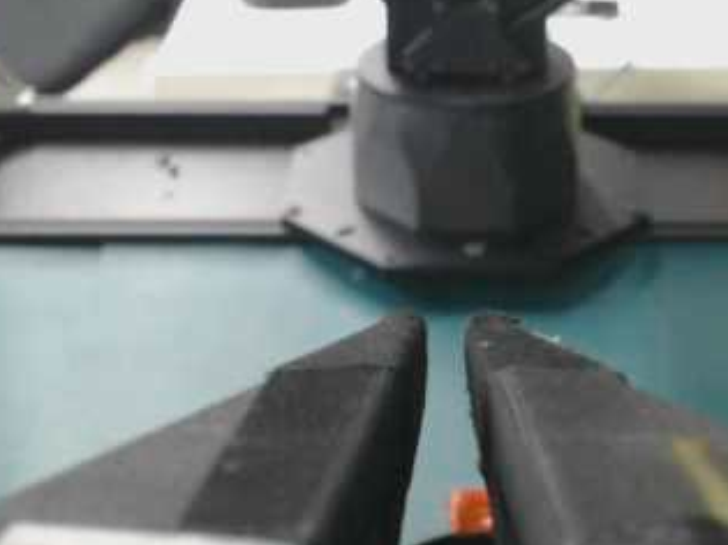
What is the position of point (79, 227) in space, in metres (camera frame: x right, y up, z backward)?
(-0.155, 0.024, -0.815)

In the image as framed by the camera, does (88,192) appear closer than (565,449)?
No

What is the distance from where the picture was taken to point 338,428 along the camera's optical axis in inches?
3.38

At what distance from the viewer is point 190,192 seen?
2.819 feet

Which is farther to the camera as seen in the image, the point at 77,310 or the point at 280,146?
the point at 280,146

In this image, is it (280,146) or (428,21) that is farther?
(280,146)

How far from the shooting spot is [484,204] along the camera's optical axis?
70.1 centimetres

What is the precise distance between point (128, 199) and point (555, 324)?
0.923 ft

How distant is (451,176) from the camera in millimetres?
693

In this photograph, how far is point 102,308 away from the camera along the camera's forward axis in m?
0.753

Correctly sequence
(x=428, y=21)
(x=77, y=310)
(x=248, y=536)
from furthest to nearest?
(x=77, y=310), (x=428, y=21), (x=248, y=536)

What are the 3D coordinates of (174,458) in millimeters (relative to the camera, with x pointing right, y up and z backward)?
(-10, -10, -81)

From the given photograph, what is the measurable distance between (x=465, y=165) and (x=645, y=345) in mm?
122

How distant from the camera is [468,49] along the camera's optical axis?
0.650 m

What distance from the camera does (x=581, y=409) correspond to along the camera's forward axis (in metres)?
0.091

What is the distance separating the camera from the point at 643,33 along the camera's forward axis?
44.75 inches

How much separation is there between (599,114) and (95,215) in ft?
1.012

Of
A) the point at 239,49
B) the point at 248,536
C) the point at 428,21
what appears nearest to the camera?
the point at 248,536

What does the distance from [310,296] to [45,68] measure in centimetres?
96.1

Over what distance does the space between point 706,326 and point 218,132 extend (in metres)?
0.360

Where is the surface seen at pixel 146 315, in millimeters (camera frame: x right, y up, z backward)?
(-109, -22, -745)

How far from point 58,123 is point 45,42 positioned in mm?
810

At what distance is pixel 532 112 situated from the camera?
68.1 centimetres
